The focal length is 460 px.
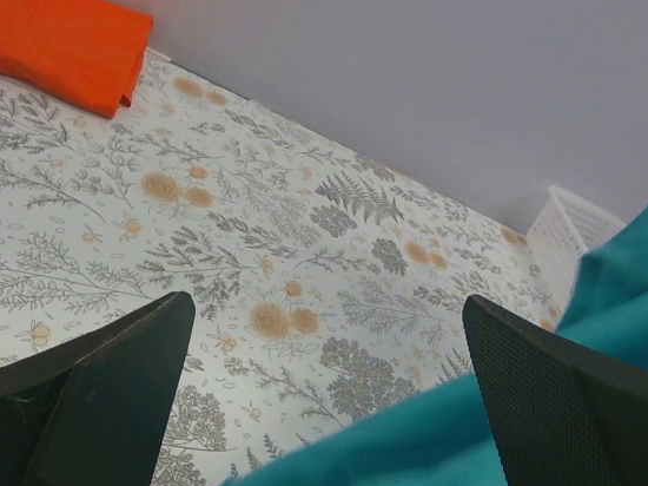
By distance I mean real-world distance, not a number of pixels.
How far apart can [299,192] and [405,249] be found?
0.172 metres

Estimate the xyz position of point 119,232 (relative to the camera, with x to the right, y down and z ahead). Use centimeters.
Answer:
(-18.7, -0.9, 42.4)

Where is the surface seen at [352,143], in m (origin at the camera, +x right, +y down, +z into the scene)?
(0.048, -0.166, 0.775)

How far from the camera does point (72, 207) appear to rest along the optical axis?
414 mm

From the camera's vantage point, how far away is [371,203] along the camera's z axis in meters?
0.680

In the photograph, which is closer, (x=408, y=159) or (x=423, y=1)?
(x=423, y=1)

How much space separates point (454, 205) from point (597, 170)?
0.920ft

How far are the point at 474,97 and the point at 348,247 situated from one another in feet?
1.112

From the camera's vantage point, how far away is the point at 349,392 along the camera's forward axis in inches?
17.55

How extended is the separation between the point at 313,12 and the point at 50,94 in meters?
0.345

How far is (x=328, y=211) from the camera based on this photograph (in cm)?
61.1

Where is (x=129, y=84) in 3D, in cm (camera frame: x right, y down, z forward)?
(-22.4, -18.2, 53.2)

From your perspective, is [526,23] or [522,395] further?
[526,23]

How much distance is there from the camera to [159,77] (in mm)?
602

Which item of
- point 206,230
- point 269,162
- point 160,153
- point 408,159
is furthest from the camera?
point 408,159

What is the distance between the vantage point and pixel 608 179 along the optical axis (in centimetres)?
85.4

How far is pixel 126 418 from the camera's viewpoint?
10.3 cm

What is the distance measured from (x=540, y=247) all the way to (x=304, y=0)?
1.917 ft

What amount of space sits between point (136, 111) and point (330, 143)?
29.7 cm

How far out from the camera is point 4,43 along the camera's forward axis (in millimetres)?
456

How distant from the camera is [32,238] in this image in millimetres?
377

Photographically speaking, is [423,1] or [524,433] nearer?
[524,433]

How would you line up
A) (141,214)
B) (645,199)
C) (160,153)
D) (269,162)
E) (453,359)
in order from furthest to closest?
1. (645,199)
2. (269,162)
3. (453,359)
4. (160,153)
5. (141,214)
